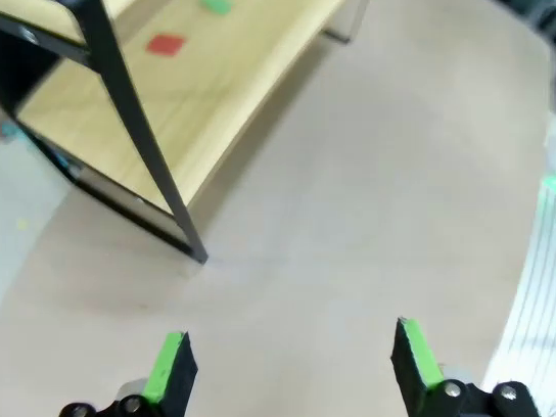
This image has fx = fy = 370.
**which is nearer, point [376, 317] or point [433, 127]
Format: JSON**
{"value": "point [376, 317]"}

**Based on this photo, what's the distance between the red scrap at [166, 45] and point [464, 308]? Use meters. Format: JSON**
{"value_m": 0.458}

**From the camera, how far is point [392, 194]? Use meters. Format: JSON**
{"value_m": 0.465}

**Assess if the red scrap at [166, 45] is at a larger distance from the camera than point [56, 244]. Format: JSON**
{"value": false}

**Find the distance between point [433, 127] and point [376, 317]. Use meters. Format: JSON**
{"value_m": 0.289}

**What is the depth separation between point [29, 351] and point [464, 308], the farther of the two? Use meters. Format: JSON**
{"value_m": 0.076}

